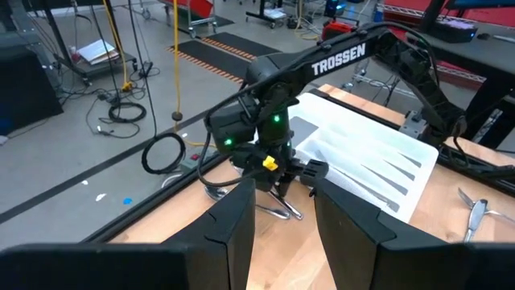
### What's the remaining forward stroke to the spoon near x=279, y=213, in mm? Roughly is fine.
341 mm

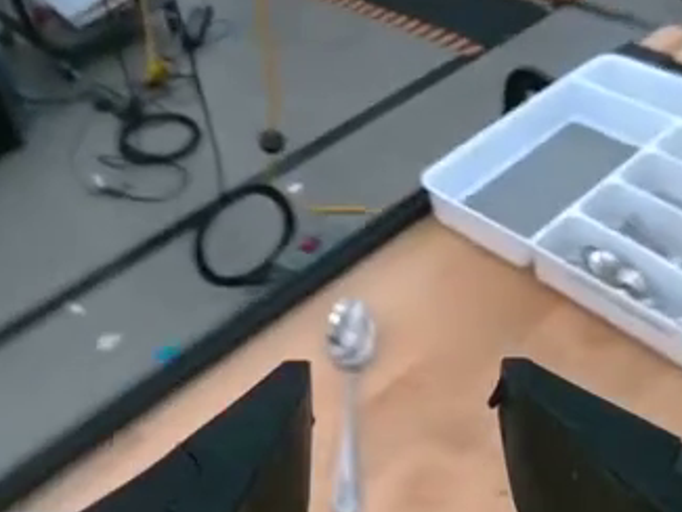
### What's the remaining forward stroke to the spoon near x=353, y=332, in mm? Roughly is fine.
396 mm

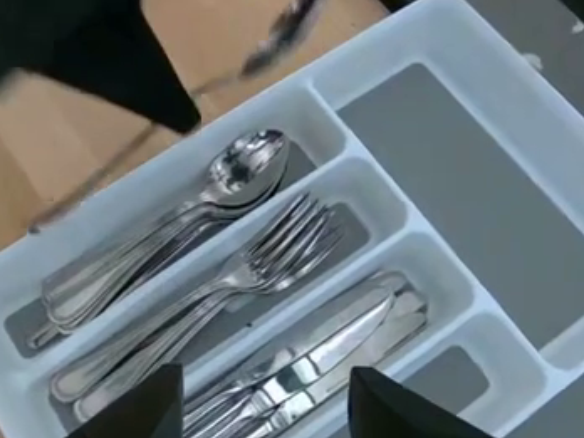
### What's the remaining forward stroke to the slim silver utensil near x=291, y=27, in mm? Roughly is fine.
357 mm

